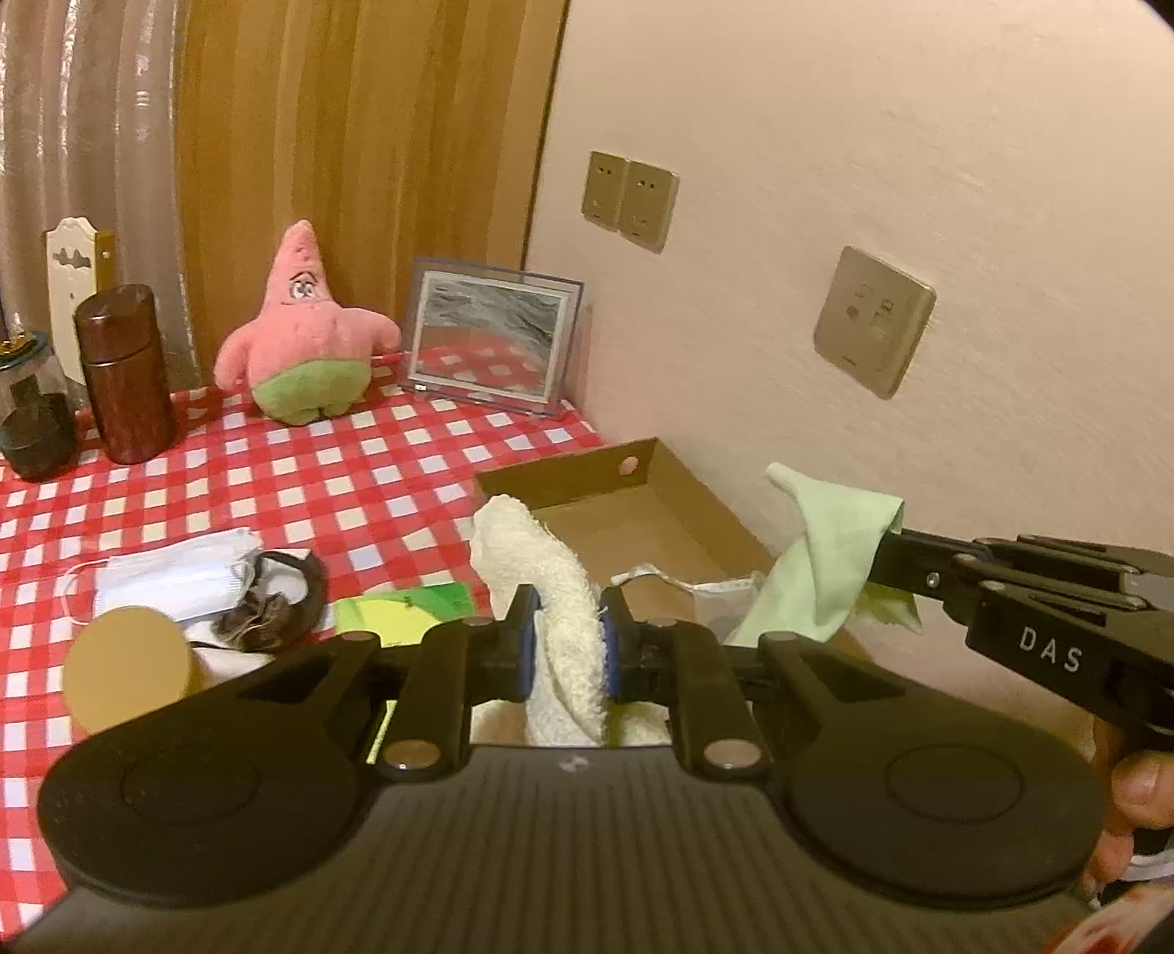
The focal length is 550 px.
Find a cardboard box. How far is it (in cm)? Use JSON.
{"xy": [625, 505], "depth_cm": 58.6}
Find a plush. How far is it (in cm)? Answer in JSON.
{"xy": [303, 356], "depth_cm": 55.8}
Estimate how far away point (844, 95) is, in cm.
31.0
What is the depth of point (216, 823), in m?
0.04
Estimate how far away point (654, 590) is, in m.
0.49
